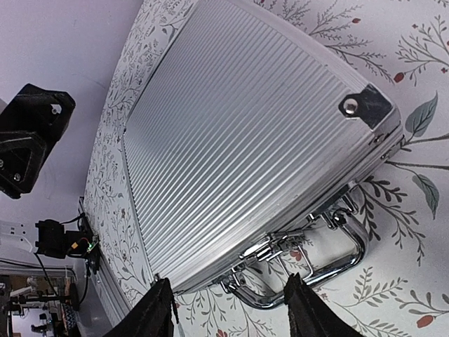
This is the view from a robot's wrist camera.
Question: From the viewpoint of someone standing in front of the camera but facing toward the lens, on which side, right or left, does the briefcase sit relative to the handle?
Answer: Right

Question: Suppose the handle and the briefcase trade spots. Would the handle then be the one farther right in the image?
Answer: No

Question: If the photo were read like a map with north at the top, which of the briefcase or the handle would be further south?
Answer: The handle

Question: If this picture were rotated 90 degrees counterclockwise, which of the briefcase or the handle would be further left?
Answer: The briefcase

